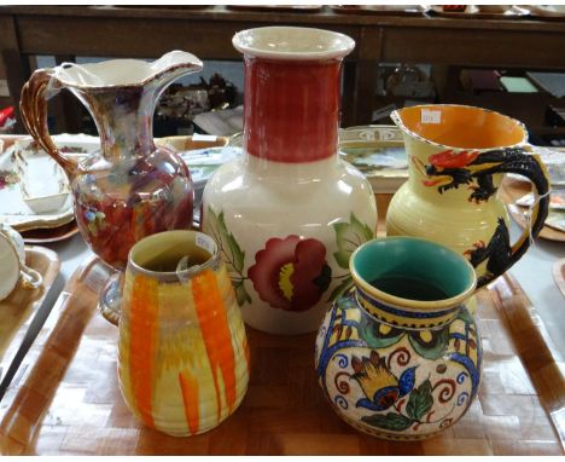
<question>Which one is deeper in the image, the dragon handle at (540, 207) or the orange striped vase at (181, 335)?</question>
<answer>the dragon handle</answer>
<question>What's the camera's distance to the jug rim at (117, 74) in inches?</question>
<answer>approximately 35.6 inches</answer>
<question>For this image, determine the depth of the point at (537, 339). (in inches)</question>
<answer>approximately 35.8 inches</answer>
<question>Camera distance of the point at (18, 317) in inches?</question>
<answer>approximately 36.9 inches</answer>
<question>The point at (172, 342) — depth in inches?</question>
<answer>approximately 28.6 inches</answer>
<question>How far is the dragon handle at (540, 207) to the jug rim at (117, 74) in inches?</question>
<answer>approximately 17.7 inches</answer>
<question>Tell me how far into the scene the point at (263, 338) sits, measured from the camera. (in inches)</question>
<answer>approximately 36.0 inches</answer>
